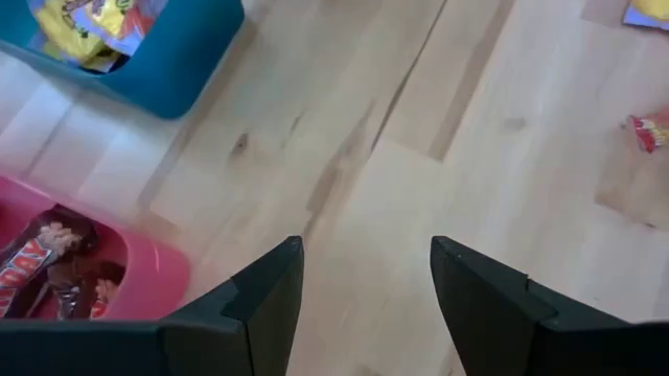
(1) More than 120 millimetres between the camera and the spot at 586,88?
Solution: Yes.
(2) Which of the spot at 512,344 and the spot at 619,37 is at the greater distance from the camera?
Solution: The spot at 619,37.
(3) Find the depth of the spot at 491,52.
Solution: 229 millimetres.
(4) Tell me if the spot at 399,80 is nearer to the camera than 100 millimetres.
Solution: No.
